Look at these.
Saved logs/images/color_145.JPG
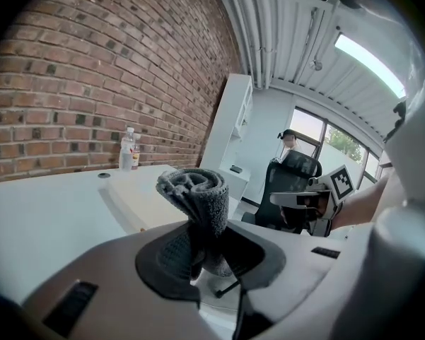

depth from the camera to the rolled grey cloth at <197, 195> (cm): 7.2
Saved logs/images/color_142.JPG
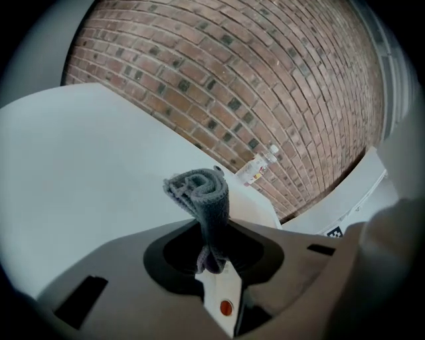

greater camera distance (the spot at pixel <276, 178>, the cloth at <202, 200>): spot at pixel <276, 178>
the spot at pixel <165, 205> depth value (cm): 17.8
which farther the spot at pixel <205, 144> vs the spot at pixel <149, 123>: spot at pixel <205, 144>
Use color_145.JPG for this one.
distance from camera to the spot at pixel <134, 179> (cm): 44.7
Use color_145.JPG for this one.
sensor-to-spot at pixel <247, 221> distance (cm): 58.6
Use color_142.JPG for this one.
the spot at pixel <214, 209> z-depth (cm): 7.1
